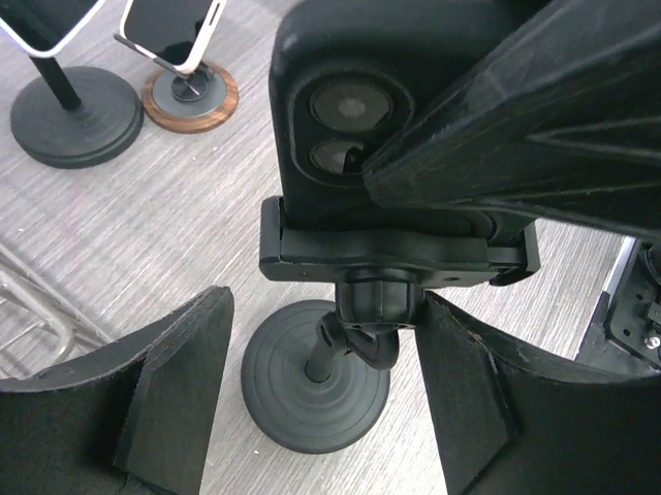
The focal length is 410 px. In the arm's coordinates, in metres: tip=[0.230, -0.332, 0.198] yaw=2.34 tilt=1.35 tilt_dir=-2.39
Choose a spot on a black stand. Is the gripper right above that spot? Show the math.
Black stand: pixel (76, 118)
Where the gripper would land: (322, 299)
Gap right in the image ≈ -0.210 m
Gap up in the image ≈ 0.217 m
Image right, in the arm's axes = (cos(yaw), sin(yaw)) = (cos(2.34), sin(2.34)) = (-0.696, 0.718)
Image up, in the arm's axes = (-sin(yaw), cos(yaw)) = (-0.718, -0.696)
Move = gap right · image right + gap up · image up = -0.210 · (-0.696, 0.718) + 0.217 · (-0.718, -0.696) = (-0.010, -0.302) m
Target = tip + move = (0.230, -0.332) + (-0.010, -0.302) = (0.220, -0.634) m
Length of the move = √((-0.010)² + (-0.302)²) = 0.302 m
Lined up (within 0.02 m)? 0.302 ≥ 0.02, so no
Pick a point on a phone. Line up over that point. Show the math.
Phone: pixel (170, 31)
Where the gripper would land: (322, 299)
Gap right in the image ≈ -0.117 m
Gap up in the image ≈ 0.251 m
Image right, in the arm's axes = (cos(yaw), sin(yaw)) = (cos(2.34), sin(2.34)) = (-0.696, 0.718)
Image up, in the arm's axes = (-sin(yaw), cos(yaw)) = (-0.718, -0.696)
Move = gap right · image right + gap up · image up = -0.117 · (-0.696, 0.718) + 0.251 · (-0.718, -0.696) = (-0.099, -0.259) m
Target = tip + move = (0.230, -0.332) + (-0.099, -0.259) = (0.131, -0.591) m
Length of the move = √((-0.099)² + (-0.259)²) = 0.277 m
Lined up already (within 0.02 m)? 0.277 ≥ 0.02, so no
